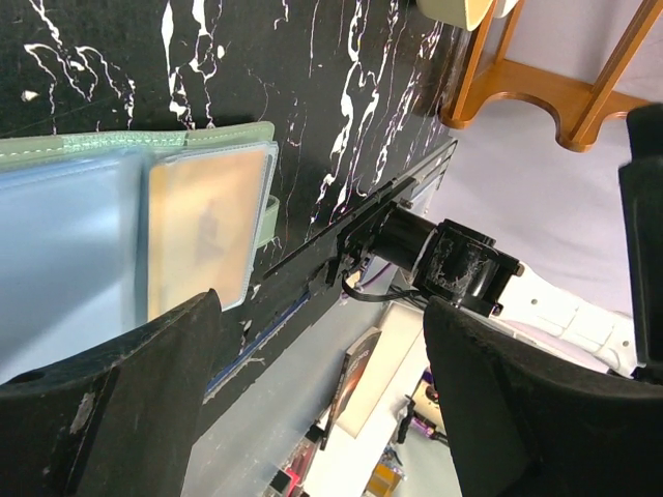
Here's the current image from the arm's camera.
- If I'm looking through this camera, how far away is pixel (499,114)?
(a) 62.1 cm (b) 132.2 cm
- a
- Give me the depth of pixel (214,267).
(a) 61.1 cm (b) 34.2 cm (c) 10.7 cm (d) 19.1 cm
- d
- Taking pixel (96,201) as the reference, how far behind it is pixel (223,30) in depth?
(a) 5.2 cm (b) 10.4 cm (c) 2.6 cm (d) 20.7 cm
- c
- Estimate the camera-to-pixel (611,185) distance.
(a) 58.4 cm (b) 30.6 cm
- a
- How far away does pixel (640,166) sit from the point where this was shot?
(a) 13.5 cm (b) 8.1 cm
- a
